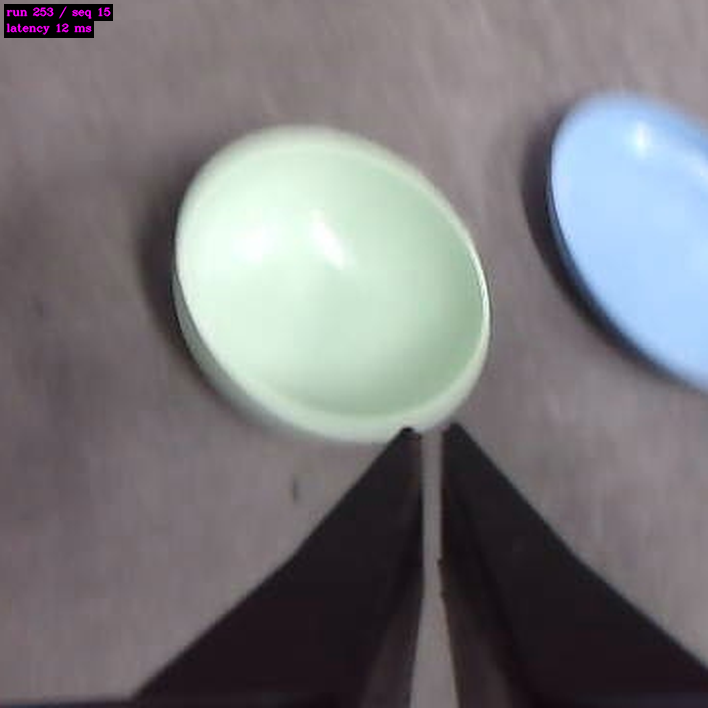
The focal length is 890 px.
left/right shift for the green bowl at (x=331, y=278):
Left by 48 millimetres
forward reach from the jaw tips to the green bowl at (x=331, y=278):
270 millimetres
